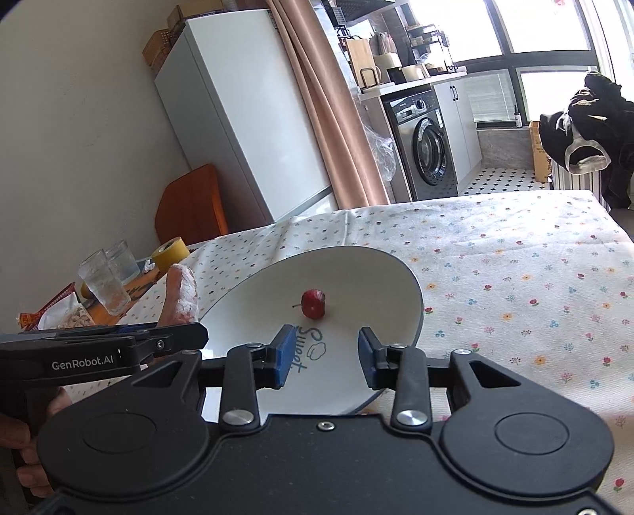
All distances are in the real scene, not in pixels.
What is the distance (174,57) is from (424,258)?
1.208 meters

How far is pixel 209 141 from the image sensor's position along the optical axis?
1038mm

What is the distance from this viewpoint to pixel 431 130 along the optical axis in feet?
5.415

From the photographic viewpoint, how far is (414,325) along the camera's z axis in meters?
0.174

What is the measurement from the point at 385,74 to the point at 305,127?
3.446ft

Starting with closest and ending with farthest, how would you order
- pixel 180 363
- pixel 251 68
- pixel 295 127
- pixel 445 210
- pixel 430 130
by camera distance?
1. pixel 180 363
2. pixel 445 210
3. pixel 251 68
4. pixel 295 127
5. pixel 430 130

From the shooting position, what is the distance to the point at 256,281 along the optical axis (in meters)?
0.302

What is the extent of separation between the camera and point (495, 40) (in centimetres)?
161.2

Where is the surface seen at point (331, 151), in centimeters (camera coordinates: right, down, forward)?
(2.1, -45.7, 116.5)

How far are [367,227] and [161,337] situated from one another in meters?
0.306

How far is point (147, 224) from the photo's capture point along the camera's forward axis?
1209mm

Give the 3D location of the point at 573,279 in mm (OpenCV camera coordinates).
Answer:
(204, 14, 181)

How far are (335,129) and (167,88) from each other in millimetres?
793

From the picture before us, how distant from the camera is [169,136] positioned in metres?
1.200

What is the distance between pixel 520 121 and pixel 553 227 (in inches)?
94.09

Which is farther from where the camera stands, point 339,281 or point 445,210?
point 445,210

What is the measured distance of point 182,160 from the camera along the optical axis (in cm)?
127.2

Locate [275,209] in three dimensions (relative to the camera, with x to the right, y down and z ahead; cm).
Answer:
(-18.5, -19.2, 106.4)

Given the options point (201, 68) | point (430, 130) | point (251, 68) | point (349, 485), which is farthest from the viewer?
point (430, 130)

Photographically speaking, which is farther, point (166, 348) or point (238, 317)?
point (238, 317)

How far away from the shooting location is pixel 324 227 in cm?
45.2

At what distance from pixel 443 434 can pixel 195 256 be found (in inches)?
22.54

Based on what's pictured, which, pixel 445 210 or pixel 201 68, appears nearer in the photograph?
pixel 445 210
